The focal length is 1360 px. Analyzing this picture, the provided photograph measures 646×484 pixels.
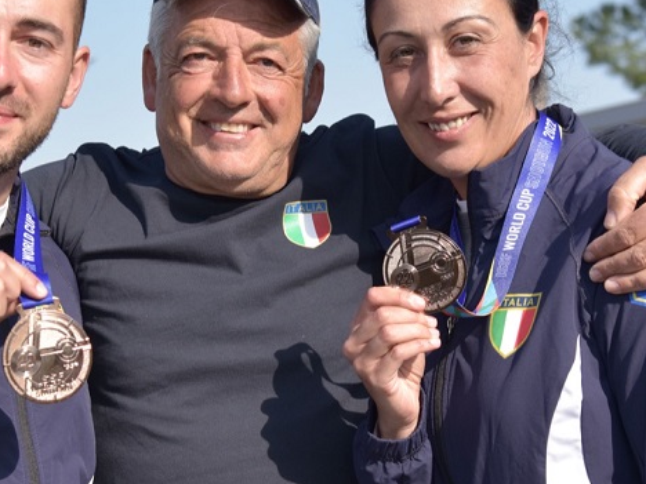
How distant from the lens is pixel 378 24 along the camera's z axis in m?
2.83

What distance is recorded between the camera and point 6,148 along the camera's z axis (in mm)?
2571

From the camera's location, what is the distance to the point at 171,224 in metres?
2.99

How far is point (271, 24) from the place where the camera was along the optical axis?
3006 mm

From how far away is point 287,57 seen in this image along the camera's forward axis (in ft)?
9.97

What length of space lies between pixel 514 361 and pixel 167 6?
44.9 inches

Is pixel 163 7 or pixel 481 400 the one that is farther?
pixel 163 7

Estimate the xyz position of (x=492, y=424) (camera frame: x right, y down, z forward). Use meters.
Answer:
(0.31, 0.33, 2.51)

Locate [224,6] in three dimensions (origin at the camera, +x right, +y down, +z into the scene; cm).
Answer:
(-22, -51, 298)

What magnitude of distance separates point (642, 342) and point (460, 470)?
447 millimetres

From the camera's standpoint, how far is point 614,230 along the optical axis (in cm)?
242

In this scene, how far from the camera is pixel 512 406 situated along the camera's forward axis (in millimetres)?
2478

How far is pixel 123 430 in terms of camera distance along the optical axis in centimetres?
280

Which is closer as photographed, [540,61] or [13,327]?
[13,327]

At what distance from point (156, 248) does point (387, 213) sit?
54cm

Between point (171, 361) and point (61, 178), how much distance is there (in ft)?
1.94

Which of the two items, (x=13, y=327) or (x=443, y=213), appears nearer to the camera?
(x=13, y=327)

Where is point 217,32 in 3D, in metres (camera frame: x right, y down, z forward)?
(-0.23, -0.46, 2.98)

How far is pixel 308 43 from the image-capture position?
3.09 m

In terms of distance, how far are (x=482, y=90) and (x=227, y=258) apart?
0.65m

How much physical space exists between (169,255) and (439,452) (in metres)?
0.73
